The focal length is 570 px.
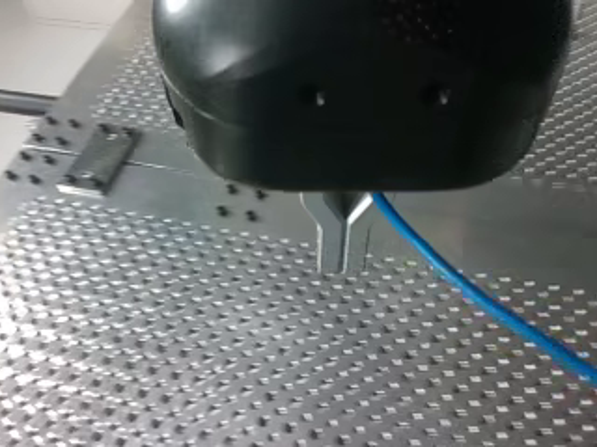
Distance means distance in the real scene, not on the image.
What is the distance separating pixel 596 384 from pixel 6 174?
59.8 cm

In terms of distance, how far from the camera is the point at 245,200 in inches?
22.50

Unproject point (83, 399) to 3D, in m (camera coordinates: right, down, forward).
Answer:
(-0.170, 0.140, 0.446)

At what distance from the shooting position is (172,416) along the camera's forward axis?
0.43 metres

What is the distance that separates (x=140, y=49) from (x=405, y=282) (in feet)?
1.58

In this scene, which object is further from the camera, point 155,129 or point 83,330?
point 155,129

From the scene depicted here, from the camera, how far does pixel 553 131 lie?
611 mm

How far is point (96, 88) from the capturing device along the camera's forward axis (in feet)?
2.31

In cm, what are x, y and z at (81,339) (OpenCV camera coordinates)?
(-18.5, 9.9, 48.1)

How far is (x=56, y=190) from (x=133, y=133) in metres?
0.11

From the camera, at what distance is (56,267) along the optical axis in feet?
1.74

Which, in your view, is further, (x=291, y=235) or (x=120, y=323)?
(x=291, y=235)

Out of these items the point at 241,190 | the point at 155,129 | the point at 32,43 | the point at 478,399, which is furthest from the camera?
the point at 32,43

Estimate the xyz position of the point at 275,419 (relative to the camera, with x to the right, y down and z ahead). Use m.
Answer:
(-0.018, 0.149, 0.426)

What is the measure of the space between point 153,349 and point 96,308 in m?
0.07

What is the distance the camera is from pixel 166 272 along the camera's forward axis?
1.709 feet

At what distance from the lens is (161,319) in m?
0.49

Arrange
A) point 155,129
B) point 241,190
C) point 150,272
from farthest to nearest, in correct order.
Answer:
point 155,129
point 241,190
point 150,272

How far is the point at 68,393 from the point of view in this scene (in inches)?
17.71

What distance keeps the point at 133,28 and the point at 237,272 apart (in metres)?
0.45

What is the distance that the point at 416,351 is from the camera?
45.5 centimetres

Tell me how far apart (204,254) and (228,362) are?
0.380ft

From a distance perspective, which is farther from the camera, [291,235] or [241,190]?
[241,190]
